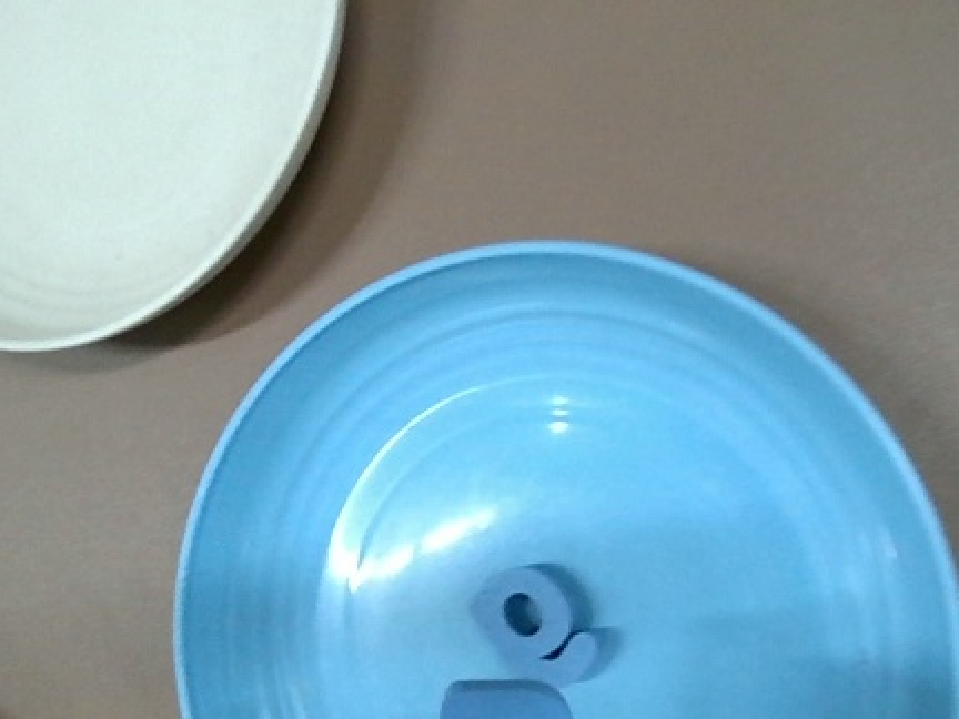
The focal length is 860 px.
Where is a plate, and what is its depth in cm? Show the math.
Location: (591, 411)
Edge pixels: (183, 550), (955, 579)
Size in the image = √((955 − 183)² + (579 − 550)²) = 773 px
Physical size ≈ 19.1 cm
Distance = focal length × physical size ÷ size in the image = 860 × 19.1 ÷ 773 = 21.2 cm
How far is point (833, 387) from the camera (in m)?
0.185
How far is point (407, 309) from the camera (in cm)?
21.8
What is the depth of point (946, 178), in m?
0.204
